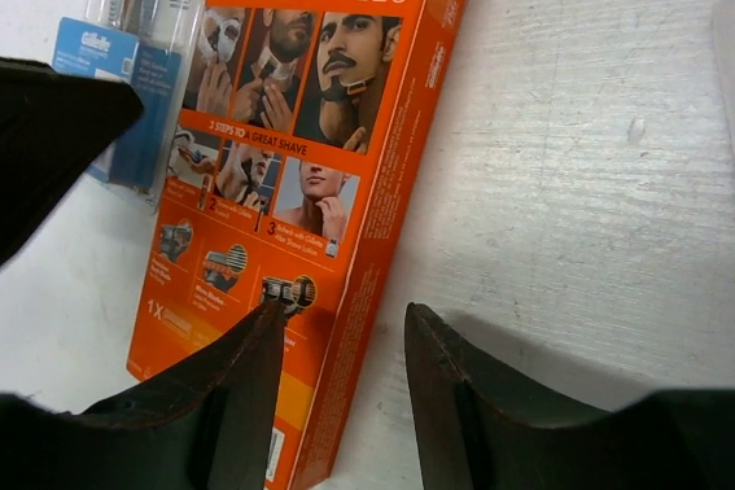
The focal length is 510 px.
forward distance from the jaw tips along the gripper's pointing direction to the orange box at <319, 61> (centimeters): 6.6
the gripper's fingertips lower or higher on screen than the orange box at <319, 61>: lower
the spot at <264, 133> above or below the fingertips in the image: above
